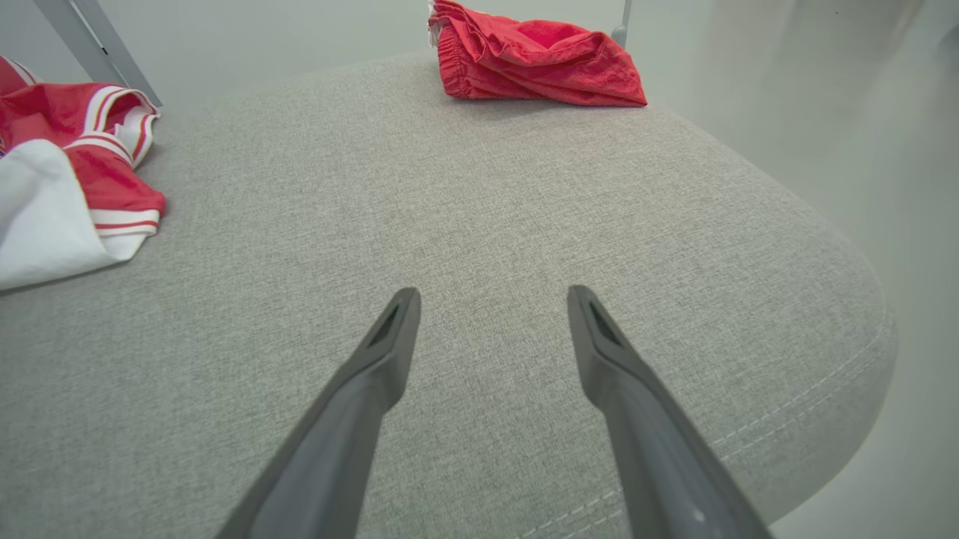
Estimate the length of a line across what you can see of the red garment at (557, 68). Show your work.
Real span: about 16.6 cm
Endpoints: (437, 45), (641, 85)
Apparent span = sqrt((641 - 437)^2 + (85 - 45)^2) = 208 px
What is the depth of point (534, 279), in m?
0.186
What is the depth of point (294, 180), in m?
0.239
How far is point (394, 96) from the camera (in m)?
0.318
